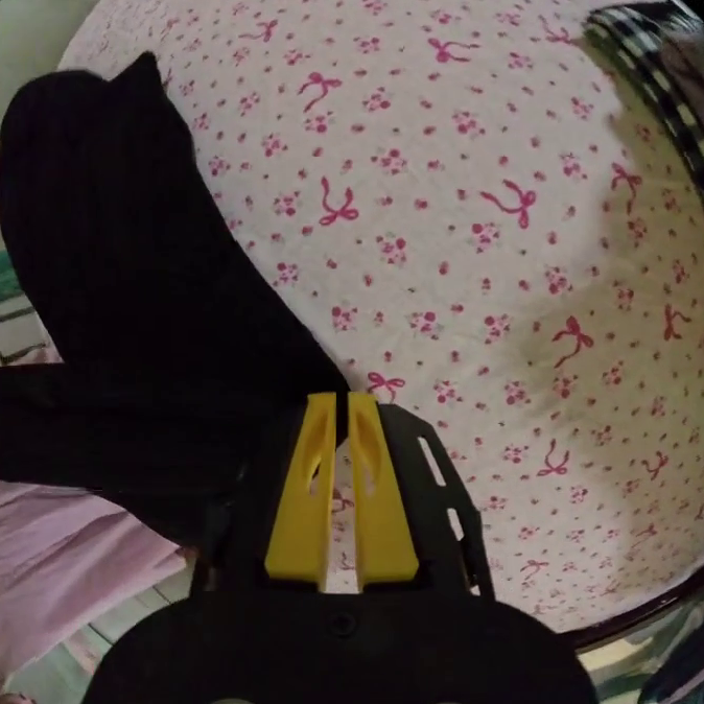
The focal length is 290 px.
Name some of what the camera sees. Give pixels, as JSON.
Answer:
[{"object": "black pants", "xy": [116, 265]}]

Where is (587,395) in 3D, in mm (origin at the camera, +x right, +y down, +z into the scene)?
(145, 21, 146)

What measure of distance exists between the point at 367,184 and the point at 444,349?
4.00 inches

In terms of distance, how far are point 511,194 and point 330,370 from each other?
0.474 ft

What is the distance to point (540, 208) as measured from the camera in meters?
0.13

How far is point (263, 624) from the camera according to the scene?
3.6 cm

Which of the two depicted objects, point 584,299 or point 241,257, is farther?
point 241,257

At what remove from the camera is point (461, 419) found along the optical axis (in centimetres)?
17.0

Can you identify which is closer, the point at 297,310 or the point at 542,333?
the point at 542,333

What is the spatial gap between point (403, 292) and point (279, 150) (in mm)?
116

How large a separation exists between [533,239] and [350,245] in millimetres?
100

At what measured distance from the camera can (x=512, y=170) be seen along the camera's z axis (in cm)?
13.0

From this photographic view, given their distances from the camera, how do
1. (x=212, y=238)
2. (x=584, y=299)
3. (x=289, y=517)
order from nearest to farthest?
(x=289, y=517) < (x=584, y=299) < (x=212, y=238)

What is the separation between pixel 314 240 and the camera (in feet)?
0.54

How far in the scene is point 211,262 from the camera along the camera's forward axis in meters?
0.18

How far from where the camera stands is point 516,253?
141mm

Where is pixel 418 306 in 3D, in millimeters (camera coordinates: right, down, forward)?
(37, -26, 161)

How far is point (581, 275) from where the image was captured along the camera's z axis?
133 millimetres
